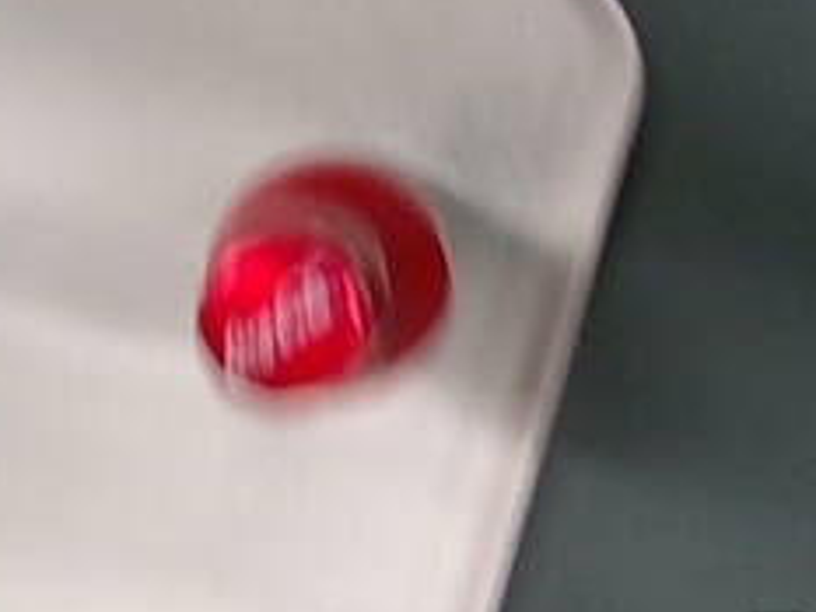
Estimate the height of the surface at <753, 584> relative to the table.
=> 0.0 centimetres.
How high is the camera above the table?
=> 38.8 centimetres.
